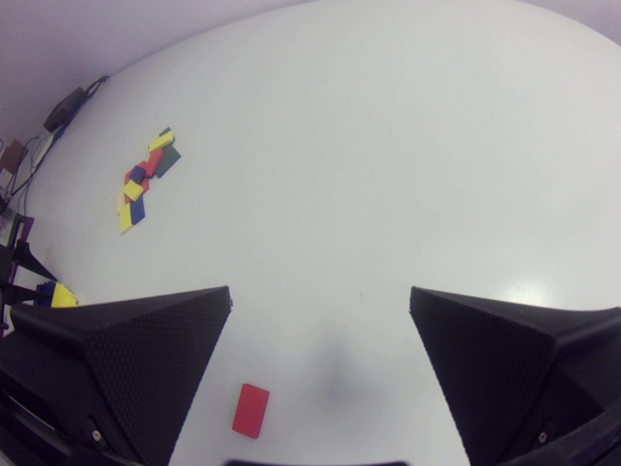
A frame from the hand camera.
Q1. Need the closer of the point at x=414, y=12 and the point at x=193, y=452 to the camera.
A1. point at x=193, y=452

Q2. Need the closer of the red brick seen at x=250, y=401 and the point at x=237, y=40 to the camera.
A2. red brick seen at x=250, y=401

Q3. Need the closer of the point at x=157, y=352 and the point at x=294, y=59 to the camera.
A3. point at x=157, y=352

Q4. Need the closer of the point at x=402, y=140 and the point at x=367, y=405 to the camera.
A4. point at x=367, y=405

Q5. From the point at x=237, y=40, how far is the red brick seen at x=250, y=401? Give it in meters. Roughly is fine. Leave out the unit.
A5. 0.60

Q6. Please compute the straight-line distance between the point at x=157, y=352 and the point at x=414, y=12. Give it in meters. Roughly is fine. Leave out the unit.
A6. 0.55

Q7. Please determine how far apart the point at x=294, y=59 and the point at x=367, y=405 are. Give it in meters. Roughly is fine. Leave out the unit.
A7. 0.44

